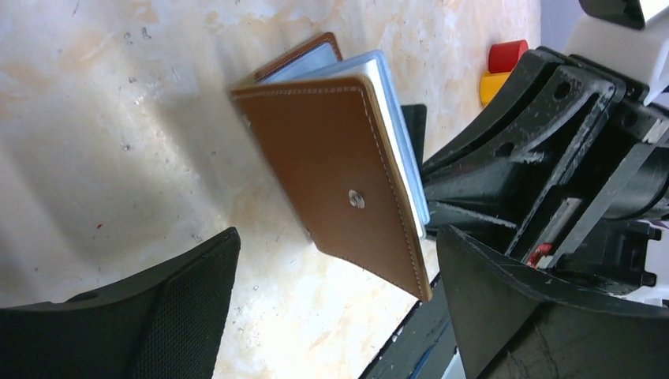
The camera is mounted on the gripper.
(1) distance from camera to the raised cover located at (331, 166) (centimeters)?
Solution: 14.1 cm
(2) Which sits further from the lens, the spot at (266, 182) or the spot at (163, 206)?
Solution: the spot at (266, 182)
(3) distance from the spot at (612, 35) to the raised cover located at (331, 166) (centimeters)?
Solution: 14.1 cm
(4) Which of the spot at (478, 87) or the spot at (525, 141) is the shorter distance from the camera?
Solution: the spot at (525, 141)
